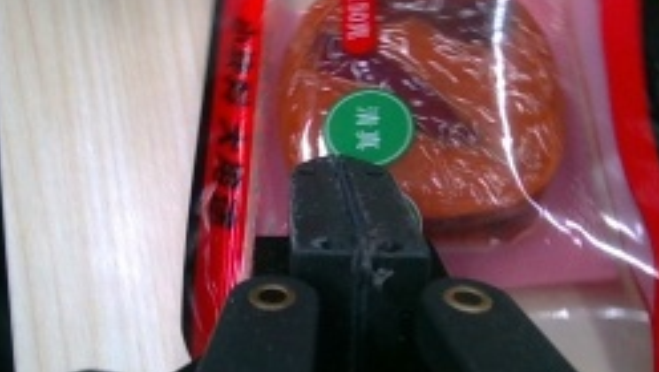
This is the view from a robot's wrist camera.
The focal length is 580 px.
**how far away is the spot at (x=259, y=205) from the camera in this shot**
Around 12.7 cm.

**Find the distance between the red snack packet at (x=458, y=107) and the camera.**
Around 13.1 cm.

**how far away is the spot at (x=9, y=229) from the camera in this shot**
Around 13.8 cm.

